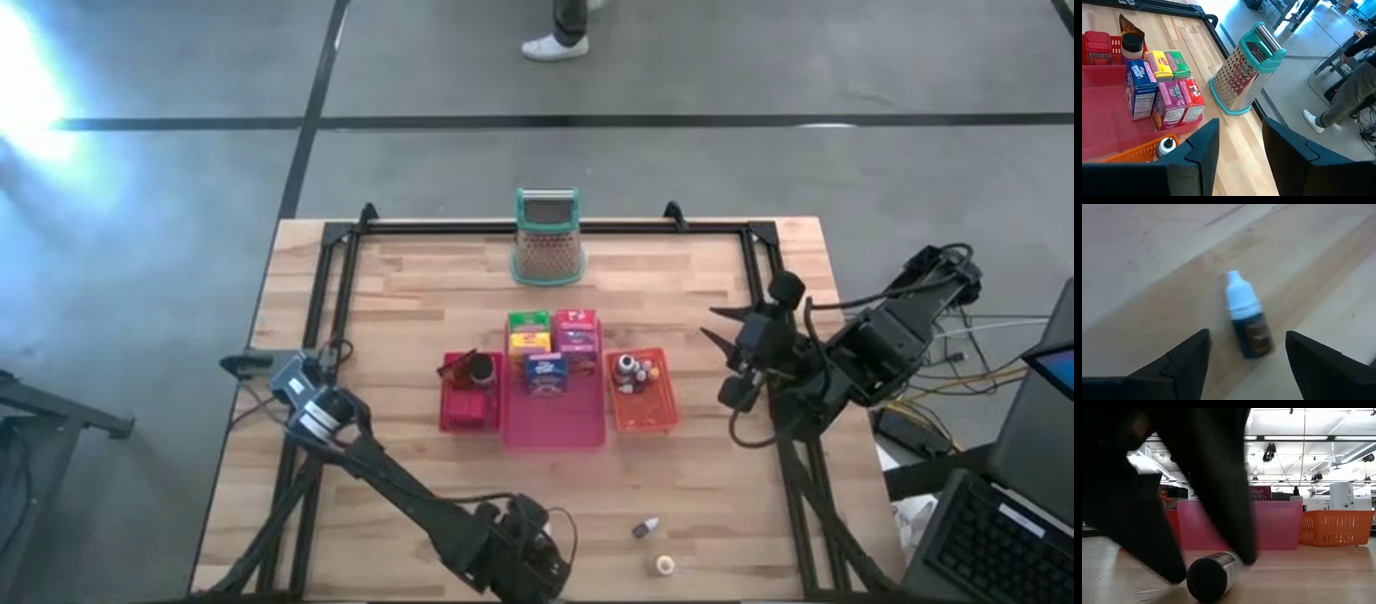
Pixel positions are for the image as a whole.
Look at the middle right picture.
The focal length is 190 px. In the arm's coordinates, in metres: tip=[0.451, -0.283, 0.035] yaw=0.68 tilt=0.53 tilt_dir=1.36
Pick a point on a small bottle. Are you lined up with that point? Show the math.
Small bottle: at (1246, 320)
Going straight down, the gripper lands at: (1248, 337)
Error right in the image ≈ -0.005 m
Error up in the image ≈ 0.011 m
Image right, in the arm's axes = (cos(yaw), sin(yaw)) = (cos(0.68), sin(0.68)) = (0.778, 0.629)
Image up, in the arm's axes = (-sin(yaw), cos(yaw)) = (-0.629, 0.778)
Move = error right · image right + error up · image up = -0.005 · (0.778, 0.629) + 0.011 · (-0.629, 0.778) = (-0.011, 0.005) m
New position = tip + move = (0.451, -0.283) + (-0.011, 0.005) = (0.440, -0.278) m
Length of the move = √((-0.011)² + 0.005²) = 0.012 m
Lined up (within 0.02 m)? 0.012 < 0.02, so yes
